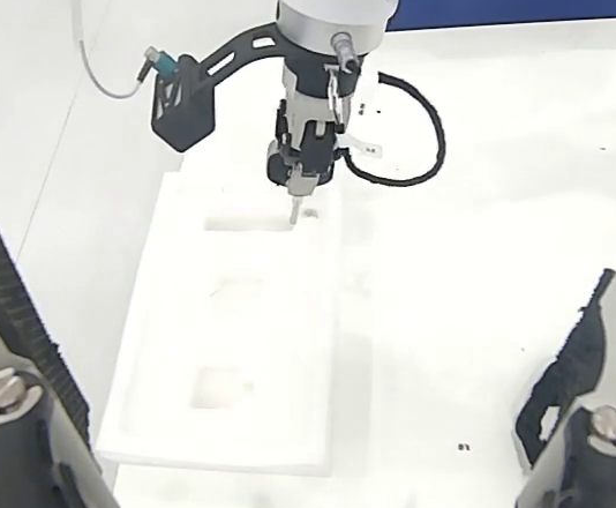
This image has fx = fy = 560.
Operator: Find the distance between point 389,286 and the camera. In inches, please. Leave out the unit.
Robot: 21.8
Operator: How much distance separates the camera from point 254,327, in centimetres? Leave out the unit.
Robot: 51.7
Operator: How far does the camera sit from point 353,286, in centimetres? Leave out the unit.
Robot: 55.9
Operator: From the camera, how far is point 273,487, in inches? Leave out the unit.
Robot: 18.6
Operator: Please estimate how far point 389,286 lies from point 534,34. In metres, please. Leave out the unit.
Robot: 0.405
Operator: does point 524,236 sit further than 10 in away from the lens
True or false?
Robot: True
